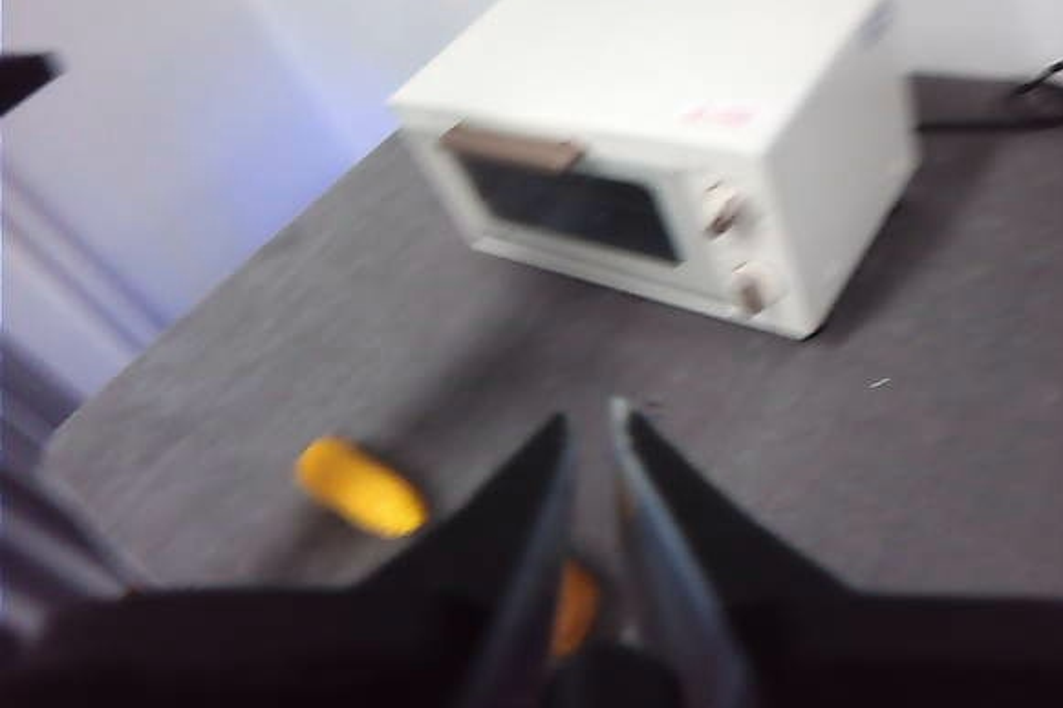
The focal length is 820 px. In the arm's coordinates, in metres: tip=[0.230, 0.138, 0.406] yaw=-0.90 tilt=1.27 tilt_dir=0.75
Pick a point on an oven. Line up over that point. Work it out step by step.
Oven: at (677, 128)
Where the gripper would land: below the picture
Error right in the picture ~ 0.009 m
Error up in the picture ~ 0.378 m
Picture right, in the arm's axes = (cos(yaw), sin(yaw)) = (cos(-0.90), sin(-0.90)) = (0.622, -0.783)
Picture up, in the arm's axes = (-sin(yaw), cos(yaw)) = (0.783, 0.622)
Move = error right * picture right + error up * picture up = 0.009 * (0.622, -0.783) + 0.378 * (0.783, 0.622) = (0.302, 0.228) m
New position = tip + move = (0.230, 0.138) + (0.302, 0.228) = (0.532, 0.366) m
Distance to move = sqrt(0.302**2 + 0.228**2) = 0.378 m
Lined up before the move (within 0.02 m)? 0.378 >= 0.02, so no
